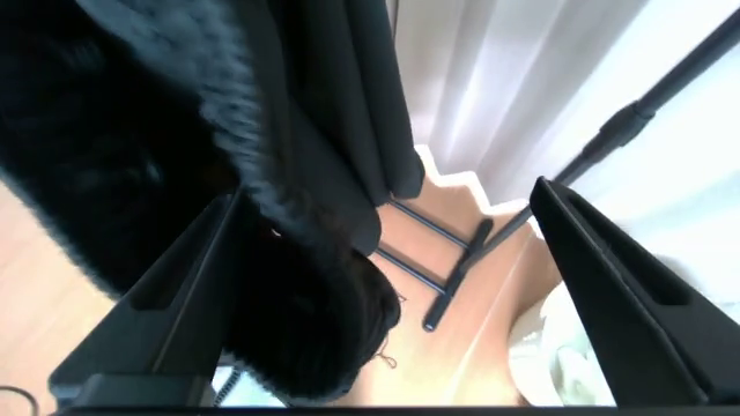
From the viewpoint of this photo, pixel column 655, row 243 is 97 cm away.
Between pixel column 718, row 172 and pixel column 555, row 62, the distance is 37 cm.
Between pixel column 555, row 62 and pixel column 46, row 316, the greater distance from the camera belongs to pixel column 46, row 316.
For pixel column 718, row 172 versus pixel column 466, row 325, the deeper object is pixel column 466, row 325.
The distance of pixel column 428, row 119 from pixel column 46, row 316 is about 127 cm.
